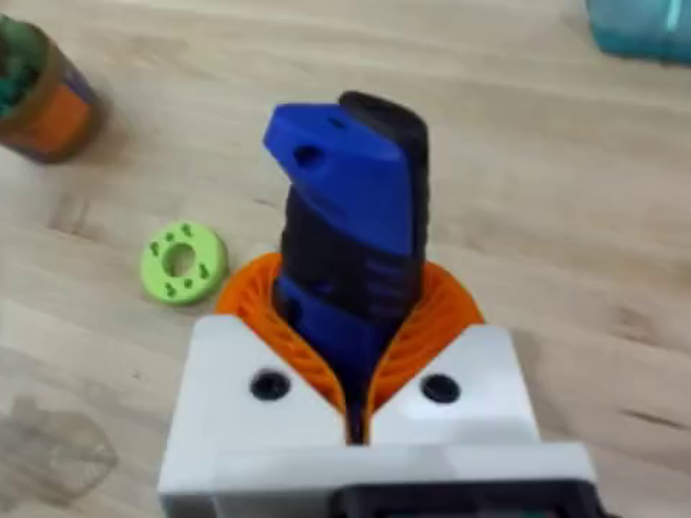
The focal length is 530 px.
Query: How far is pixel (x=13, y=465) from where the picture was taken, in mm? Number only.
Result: 524
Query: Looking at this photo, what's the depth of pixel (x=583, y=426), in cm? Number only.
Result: 43.7
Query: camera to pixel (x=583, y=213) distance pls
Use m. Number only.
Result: 0.494
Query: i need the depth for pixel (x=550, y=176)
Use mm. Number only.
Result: 512
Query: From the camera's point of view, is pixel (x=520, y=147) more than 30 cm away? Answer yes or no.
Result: Yes
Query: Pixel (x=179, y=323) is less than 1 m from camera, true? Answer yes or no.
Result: Yes
